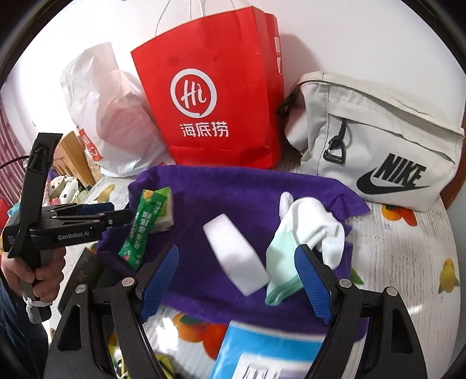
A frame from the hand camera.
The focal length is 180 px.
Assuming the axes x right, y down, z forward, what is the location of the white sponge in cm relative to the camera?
(-0.3, 5.3, 15.9)
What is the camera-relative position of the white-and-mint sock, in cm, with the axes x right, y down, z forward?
(6.8, 3.4, 16.6)
